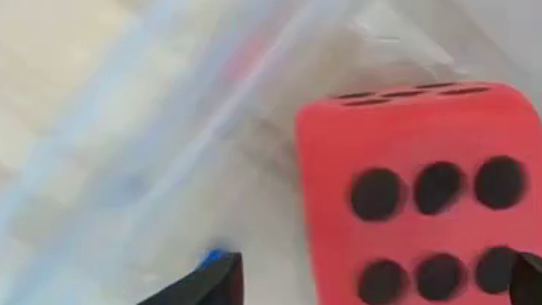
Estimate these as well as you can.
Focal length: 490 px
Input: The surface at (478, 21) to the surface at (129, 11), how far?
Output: 15.0 cm.
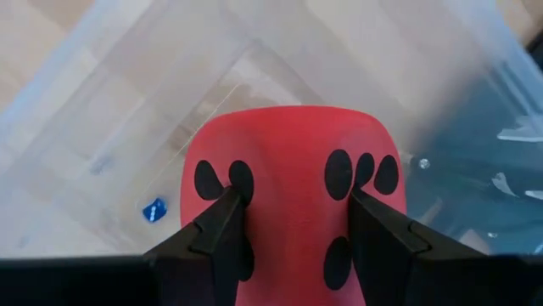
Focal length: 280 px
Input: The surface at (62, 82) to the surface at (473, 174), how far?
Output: 34.3 cm.
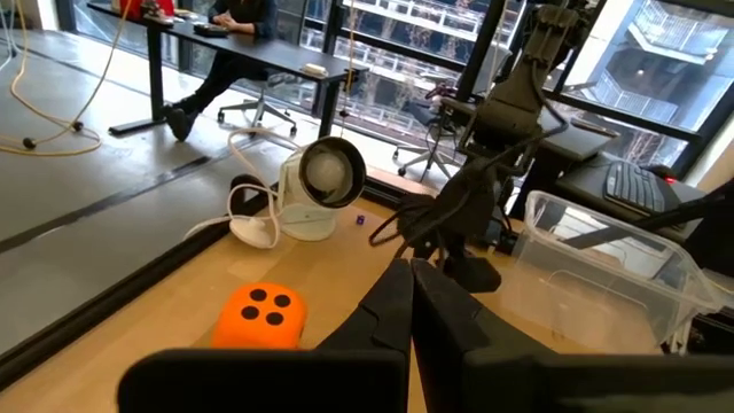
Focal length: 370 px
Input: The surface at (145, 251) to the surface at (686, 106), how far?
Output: 387.3 cm.
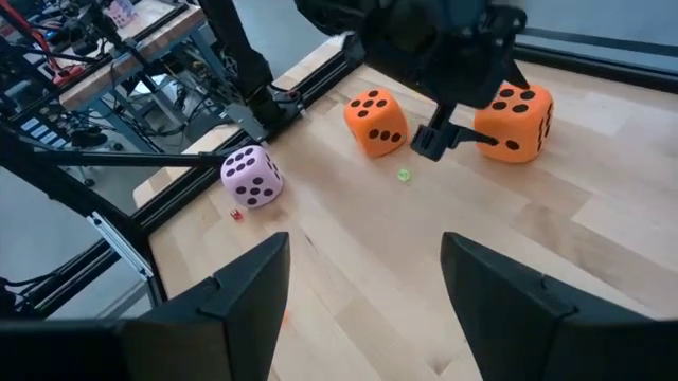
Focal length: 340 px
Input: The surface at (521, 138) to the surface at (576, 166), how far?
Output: 8.3 cm.
